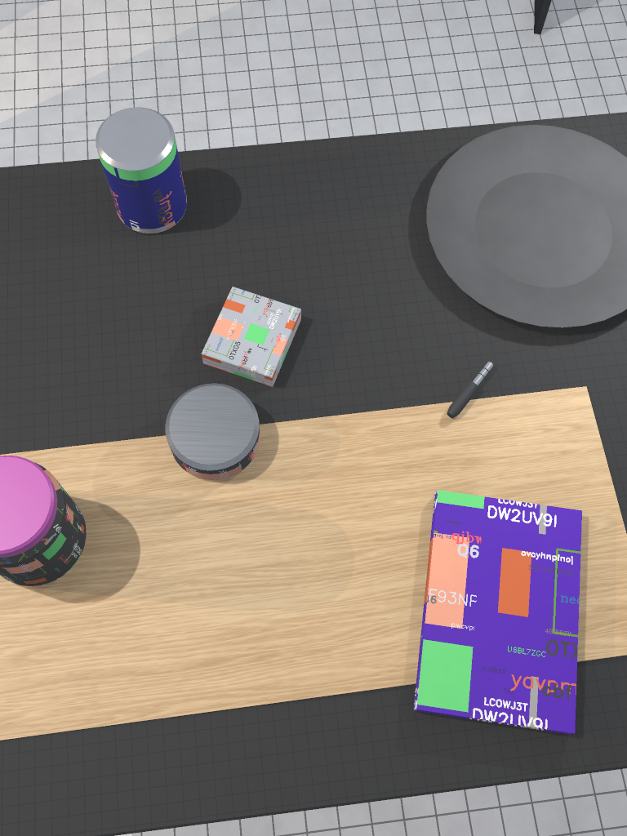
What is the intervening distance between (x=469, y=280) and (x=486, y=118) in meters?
0.977

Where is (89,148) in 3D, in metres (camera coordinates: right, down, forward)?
(-0.427, -0.514, 1.709)

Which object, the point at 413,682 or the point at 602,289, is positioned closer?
the point at 413,682

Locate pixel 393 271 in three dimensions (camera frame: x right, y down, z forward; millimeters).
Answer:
(82, -150, 917)

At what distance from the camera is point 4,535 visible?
2.277ft

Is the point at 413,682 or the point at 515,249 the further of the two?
the point at 515,249

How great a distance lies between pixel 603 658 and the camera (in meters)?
0.772

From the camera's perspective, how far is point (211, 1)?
185.6 centimetres

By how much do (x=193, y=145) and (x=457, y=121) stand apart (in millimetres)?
514

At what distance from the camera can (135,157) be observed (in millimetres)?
832

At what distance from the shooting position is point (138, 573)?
0.793 m

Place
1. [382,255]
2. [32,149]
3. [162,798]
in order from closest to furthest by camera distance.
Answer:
[162,798]
[382,255]
[32,149]

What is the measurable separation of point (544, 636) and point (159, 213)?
54.2 centimetres

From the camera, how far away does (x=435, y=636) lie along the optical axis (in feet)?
2.498

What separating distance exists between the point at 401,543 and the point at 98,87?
4.343ft

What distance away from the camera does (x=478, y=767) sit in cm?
73.7

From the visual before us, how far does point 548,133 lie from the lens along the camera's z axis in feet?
3.174
